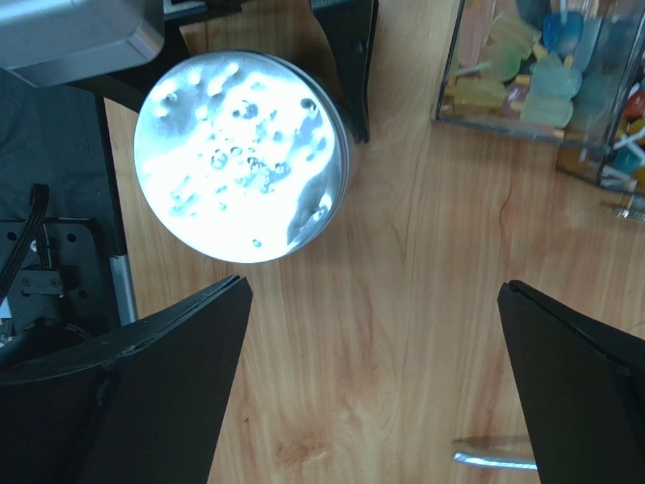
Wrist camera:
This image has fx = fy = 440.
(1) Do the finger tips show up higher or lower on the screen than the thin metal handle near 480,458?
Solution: higher
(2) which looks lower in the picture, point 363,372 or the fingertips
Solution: point 363,372
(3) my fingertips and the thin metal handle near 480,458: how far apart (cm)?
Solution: 24.3 centimetres
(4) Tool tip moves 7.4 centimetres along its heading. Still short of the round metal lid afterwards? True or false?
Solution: false
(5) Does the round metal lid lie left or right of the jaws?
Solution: left
